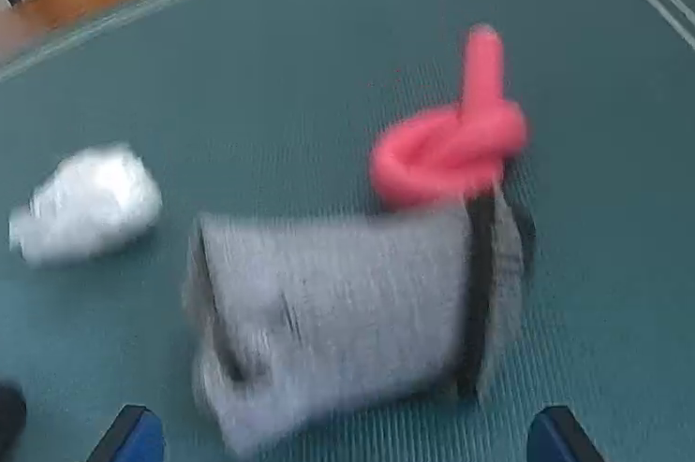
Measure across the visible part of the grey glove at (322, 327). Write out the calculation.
Physical span: about 7.8 cm
Opposite edges: (201, 337), (520, 311)
Span in the image = sqrt((520 - 201)^2 + (337 - 311)^2) = 320 px
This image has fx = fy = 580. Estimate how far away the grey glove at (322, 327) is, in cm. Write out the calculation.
Depth = focal length * physical span / span in the image = 580 * 7.8 / 320 = 14.1 cm
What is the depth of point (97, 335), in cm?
22.2
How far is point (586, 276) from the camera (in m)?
0.181
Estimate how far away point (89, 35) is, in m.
0.417
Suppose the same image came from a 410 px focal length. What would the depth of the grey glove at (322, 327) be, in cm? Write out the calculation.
Depth = focal length * physical span / span in the image = 410 * 7.8 / 320 = 10.0 cm
